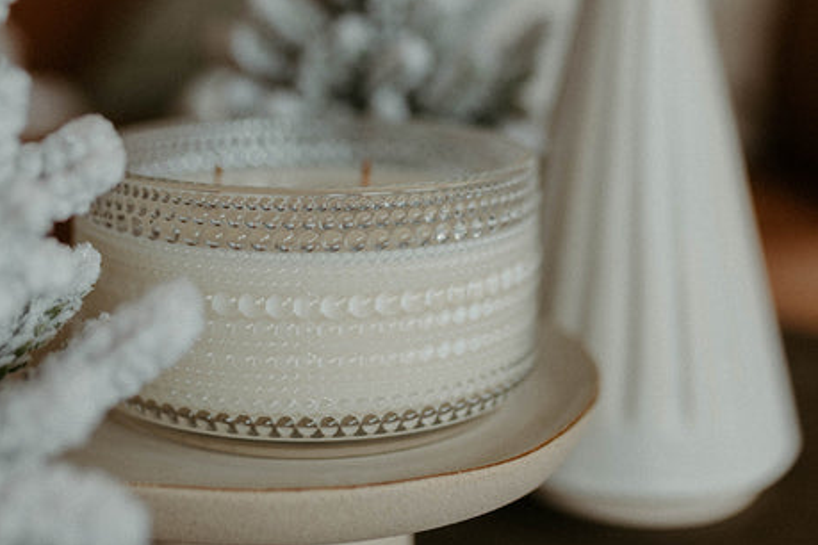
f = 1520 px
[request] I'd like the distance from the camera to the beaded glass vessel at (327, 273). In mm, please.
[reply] 404 mm
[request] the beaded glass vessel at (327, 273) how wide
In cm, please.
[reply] 12.4 cm
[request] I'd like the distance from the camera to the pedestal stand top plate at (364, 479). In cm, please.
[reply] 39.2 cm
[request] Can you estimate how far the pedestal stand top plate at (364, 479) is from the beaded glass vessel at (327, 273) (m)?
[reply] 0.054 m
